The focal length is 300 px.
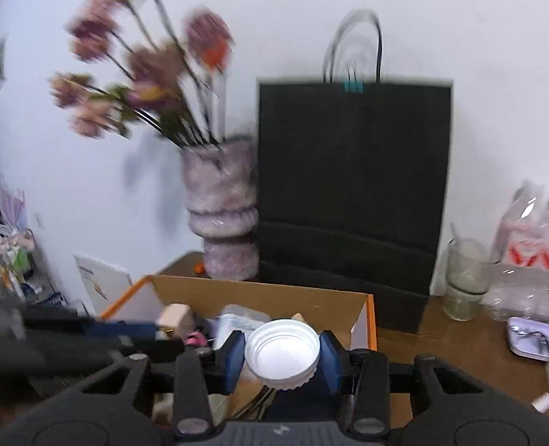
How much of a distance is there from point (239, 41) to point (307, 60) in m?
0.13

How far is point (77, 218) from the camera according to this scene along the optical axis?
963 mm

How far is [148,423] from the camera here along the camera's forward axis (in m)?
0.05

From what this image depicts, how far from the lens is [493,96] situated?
0.31 m

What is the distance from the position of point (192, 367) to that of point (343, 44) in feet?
1.51

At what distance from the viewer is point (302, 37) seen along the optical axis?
411 millimetres

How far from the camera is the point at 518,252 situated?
1.052ft

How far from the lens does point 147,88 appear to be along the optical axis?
1.066ft

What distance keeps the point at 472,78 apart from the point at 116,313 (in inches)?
23.33

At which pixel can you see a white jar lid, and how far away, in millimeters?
(281,349), 118 millimeters

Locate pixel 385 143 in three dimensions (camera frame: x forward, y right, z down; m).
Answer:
(0.326, 0.127, -0.096)

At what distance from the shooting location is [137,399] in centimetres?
6.1

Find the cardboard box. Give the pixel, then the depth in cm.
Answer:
[265,296], 38.7 cm

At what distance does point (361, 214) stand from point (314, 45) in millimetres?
276

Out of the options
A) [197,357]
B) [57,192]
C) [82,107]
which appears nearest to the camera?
[197,357]

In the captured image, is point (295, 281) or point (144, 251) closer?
point (295, 281)

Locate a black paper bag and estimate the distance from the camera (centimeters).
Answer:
(352,193), 36.8 centimeters

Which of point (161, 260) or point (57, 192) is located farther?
point (57, 192)

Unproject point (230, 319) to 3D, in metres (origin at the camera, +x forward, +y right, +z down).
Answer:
(0.341, -0.053, 0.114)

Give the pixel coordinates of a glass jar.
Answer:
(465,278)

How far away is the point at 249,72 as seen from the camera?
47.3 centimetres
